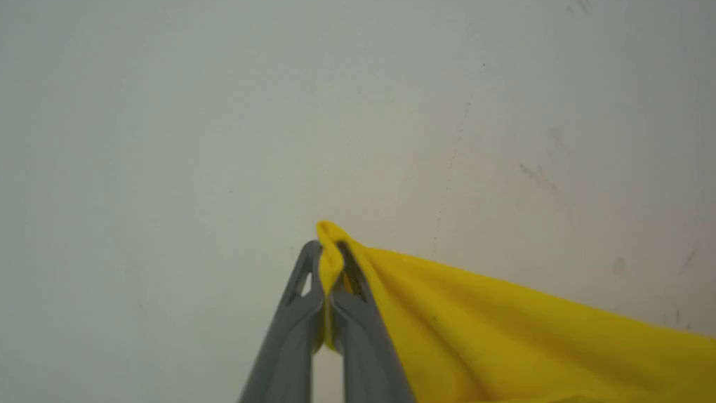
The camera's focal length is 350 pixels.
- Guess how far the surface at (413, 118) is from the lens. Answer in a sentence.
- It's roughly 25.9cm from the lens.
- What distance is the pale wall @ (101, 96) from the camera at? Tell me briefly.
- Depth: 25.4cm.
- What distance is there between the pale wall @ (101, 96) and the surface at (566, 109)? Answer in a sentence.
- My estimate is 35.0cm.
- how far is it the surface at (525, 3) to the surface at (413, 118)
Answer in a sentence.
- It comes to 13.1cm.
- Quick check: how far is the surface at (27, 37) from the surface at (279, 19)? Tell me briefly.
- About 20.1cm, straight-line.
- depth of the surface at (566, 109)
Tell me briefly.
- Estimated at 25.4cm.
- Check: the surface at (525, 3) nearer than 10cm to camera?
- no
